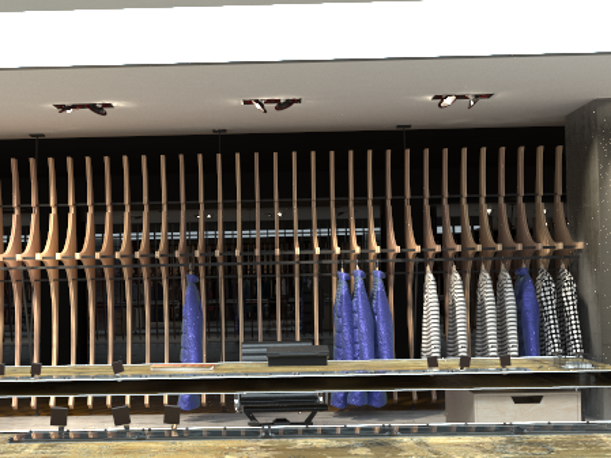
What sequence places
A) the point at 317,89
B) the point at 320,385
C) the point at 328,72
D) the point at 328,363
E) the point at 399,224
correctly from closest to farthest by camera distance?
the point at 320,385 < the point at 328,363 < the point at 328,72 < the point at 317,89 < the point at 399,224

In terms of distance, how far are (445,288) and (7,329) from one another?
8955mm

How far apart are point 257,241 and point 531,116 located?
2.86 m

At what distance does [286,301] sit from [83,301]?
10.3 ft

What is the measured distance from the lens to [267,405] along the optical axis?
7.40m

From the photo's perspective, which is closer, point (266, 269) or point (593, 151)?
point (593, 151)

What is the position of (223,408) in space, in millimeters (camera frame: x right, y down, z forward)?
(-792, 1740, 11617)

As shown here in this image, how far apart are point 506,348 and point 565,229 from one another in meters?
1.46

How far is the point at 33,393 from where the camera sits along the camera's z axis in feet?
21.5

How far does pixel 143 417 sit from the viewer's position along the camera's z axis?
11.2 m

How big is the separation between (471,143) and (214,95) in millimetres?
5862

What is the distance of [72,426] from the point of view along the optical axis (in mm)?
10618

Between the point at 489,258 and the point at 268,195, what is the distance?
24.5ft

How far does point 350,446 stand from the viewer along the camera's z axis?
3720 mm

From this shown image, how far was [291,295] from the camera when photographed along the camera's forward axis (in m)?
18.5

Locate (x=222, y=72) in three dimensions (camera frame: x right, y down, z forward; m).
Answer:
(-0.60, -1.13, 8.75)

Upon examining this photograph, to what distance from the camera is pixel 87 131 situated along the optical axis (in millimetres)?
11830

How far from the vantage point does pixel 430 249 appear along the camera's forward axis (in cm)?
1114

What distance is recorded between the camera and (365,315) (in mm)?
10732

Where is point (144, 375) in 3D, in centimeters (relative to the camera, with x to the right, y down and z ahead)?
(-88, 81, 657)

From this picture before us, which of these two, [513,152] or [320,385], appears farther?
[513,152]

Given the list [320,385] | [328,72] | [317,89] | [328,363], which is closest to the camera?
[320,385]

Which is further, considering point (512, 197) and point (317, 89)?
point (512, 197)
